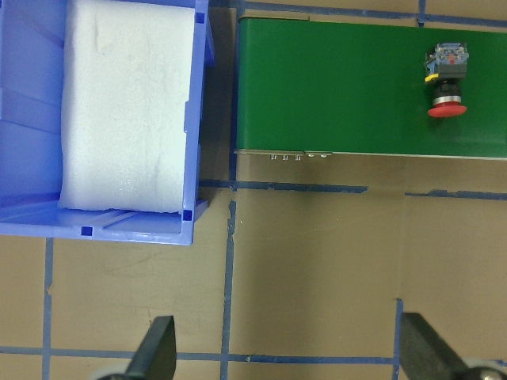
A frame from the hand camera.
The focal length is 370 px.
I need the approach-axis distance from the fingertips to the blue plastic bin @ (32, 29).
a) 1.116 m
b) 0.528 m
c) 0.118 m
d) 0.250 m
d
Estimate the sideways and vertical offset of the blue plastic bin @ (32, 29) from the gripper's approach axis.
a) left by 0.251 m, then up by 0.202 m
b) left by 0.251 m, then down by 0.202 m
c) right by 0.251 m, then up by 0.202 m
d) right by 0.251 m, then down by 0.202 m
a
